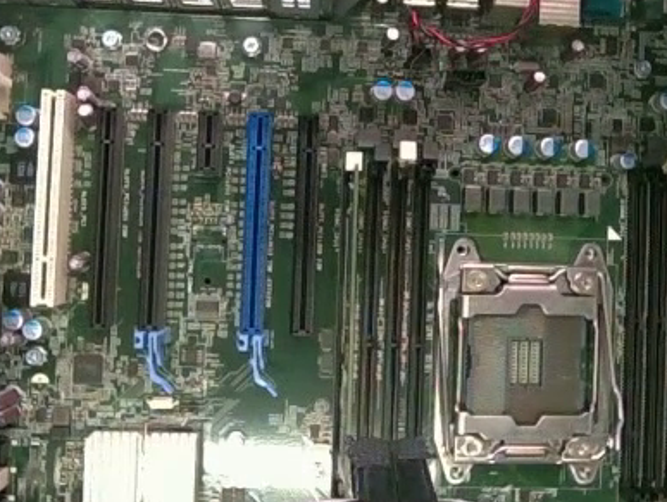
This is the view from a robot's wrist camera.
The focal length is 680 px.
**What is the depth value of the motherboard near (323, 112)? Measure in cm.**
28.8 cm.

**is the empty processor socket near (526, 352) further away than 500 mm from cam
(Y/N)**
N.

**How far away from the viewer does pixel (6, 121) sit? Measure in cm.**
28.3 cm.

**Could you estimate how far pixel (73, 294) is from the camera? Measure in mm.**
286 mm.

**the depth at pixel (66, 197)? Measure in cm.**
27.9 cm.

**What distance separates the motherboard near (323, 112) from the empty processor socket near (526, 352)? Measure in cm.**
13.4 cm.

